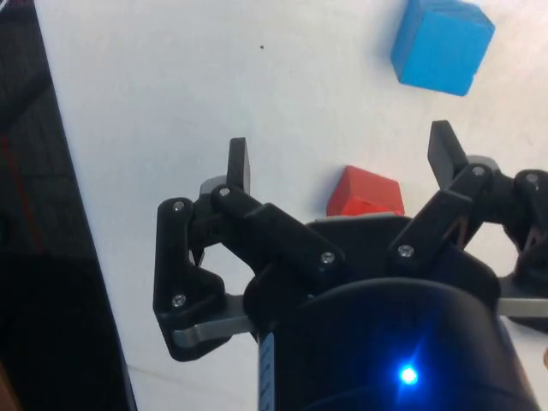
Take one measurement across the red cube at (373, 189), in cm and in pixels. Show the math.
True size ≈ 5.8 cm
Edge pixels: (333, 191), (400, 189)
Size in pixels = √((400 − 333)² + (191 − 189)²) = 67 px
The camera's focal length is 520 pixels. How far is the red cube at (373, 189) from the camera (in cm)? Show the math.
Depth = focal length × true size ÷ size in pixels = 520 × 5.8 ÷ 67 = 45.0 cm
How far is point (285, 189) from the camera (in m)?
0.478
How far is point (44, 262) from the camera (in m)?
1.637
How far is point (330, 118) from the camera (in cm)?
43.3
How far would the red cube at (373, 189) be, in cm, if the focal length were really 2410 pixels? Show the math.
Depth = focal length × true size ÷ size in pixels = 2410 × 5.8 ÷ 67 = 208.6 cm
